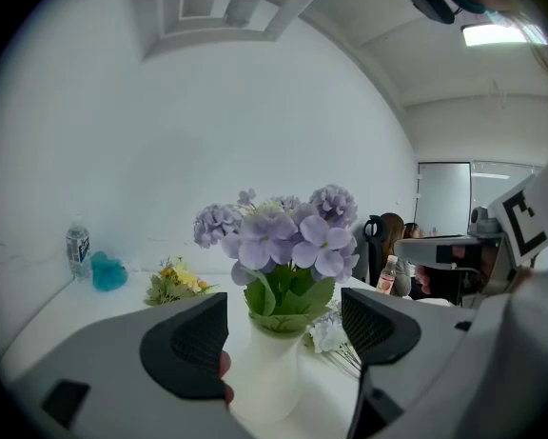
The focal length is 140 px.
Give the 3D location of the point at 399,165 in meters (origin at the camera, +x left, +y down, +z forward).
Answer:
(-1.462, -0.646, 1.281)

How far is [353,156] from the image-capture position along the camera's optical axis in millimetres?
845

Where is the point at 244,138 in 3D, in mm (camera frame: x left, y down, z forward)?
(121, -327, 535)

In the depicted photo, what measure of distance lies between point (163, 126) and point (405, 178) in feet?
7.873

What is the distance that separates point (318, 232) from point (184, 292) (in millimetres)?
403

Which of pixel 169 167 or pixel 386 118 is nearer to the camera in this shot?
pixel 169 167

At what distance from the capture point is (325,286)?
0.090m

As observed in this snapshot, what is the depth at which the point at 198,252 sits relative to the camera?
52.0 cm

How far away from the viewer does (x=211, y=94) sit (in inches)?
17.49

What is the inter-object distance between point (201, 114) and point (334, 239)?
0.630 metres

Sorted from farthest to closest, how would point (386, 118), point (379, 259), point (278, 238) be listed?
point (386, 118) > point (379, 259) > point (278, 238)

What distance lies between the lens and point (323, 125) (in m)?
0.701

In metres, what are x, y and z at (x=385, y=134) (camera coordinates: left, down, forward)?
(-1.111, -0.862, 1.078)

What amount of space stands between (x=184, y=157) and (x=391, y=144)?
1820 mm

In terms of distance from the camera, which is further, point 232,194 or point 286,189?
point 286,189

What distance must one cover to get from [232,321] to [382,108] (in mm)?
2042

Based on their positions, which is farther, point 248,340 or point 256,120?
point 256,120

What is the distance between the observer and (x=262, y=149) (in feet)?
1.880

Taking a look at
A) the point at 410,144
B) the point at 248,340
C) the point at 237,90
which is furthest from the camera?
the point at 410,144

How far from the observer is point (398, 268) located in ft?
2.265

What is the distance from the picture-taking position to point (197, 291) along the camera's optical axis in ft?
1.162

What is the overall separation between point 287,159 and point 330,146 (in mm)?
321

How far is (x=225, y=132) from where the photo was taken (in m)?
0.499
